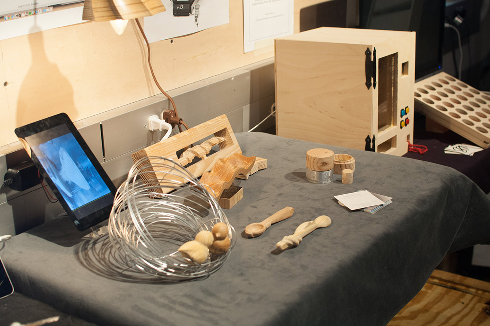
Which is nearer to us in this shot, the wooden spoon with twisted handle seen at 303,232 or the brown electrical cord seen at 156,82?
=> wooden spoon with twisted handle
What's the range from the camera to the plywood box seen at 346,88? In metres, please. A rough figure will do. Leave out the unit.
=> 1.6
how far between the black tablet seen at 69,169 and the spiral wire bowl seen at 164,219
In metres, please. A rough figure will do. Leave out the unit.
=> 0.2
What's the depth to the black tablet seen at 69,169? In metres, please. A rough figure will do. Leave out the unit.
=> 1.2
